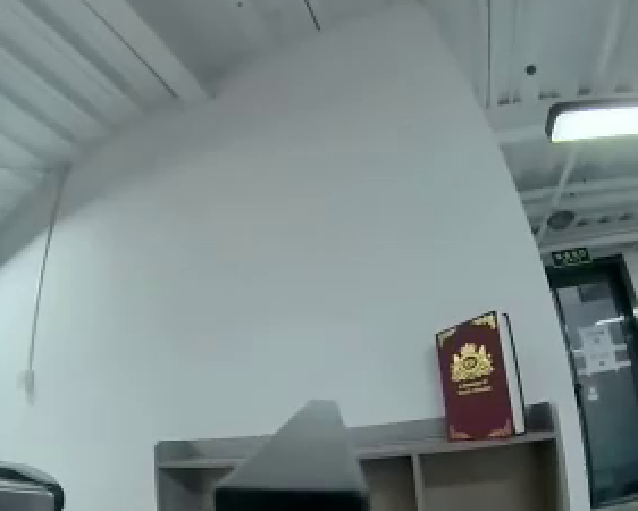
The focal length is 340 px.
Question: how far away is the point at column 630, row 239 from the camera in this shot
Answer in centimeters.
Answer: 280.1 centimeters from the camera.

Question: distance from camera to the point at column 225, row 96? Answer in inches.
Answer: It's about 57.9 inches away.

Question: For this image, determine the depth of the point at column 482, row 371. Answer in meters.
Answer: It's about 0.553 meters away.

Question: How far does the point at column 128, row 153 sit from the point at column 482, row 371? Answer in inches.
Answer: My estimate is 69.4 inches.

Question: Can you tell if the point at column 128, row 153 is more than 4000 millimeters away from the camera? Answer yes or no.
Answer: No.

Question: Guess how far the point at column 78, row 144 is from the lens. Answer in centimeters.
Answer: 182.3 centimeters, roughly.

